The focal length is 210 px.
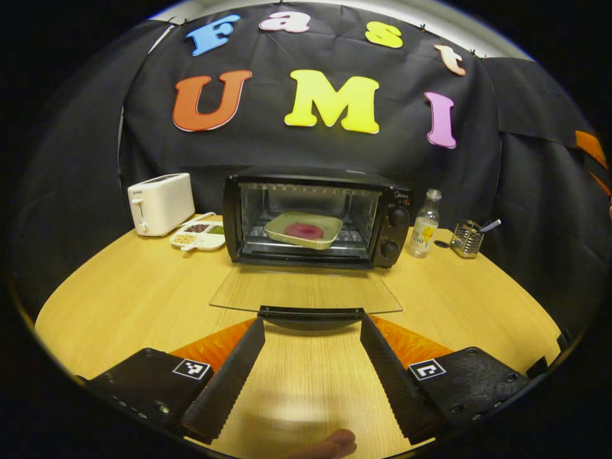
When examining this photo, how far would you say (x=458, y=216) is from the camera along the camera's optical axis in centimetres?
75.8

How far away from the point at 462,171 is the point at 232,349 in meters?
0.986

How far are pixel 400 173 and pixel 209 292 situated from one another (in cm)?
72.4

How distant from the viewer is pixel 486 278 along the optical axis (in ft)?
1.156

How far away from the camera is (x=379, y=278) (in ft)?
1.216

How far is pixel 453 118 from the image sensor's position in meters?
0.568

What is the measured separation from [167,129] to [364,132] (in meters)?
0.728

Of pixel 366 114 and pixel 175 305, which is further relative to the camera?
pixel 366 114

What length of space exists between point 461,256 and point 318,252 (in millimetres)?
418

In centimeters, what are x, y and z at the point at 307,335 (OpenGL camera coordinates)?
(0.0, -15.9, -24.0)

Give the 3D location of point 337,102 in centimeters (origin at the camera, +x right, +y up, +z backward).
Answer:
(10.1, 50.1, -58.4)

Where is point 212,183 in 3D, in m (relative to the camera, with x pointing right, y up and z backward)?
(-0.332, 0.183, -0.662)

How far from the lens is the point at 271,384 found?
0.161 metres

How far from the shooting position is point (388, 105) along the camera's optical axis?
58.0cm

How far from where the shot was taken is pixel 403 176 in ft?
2.233

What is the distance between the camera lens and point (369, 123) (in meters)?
0.612

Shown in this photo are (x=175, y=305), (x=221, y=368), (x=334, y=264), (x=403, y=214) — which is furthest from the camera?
(x=334, y=264)

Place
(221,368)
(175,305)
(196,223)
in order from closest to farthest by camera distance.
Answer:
(221,368) → (175,305) → (196,223)

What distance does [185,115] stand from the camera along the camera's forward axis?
0.549 meters

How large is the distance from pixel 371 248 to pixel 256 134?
551 millimetres

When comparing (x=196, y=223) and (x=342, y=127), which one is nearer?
(x=196, y=223)

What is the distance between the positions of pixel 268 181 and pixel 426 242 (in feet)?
1.272

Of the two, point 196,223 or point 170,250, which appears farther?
point 196,223
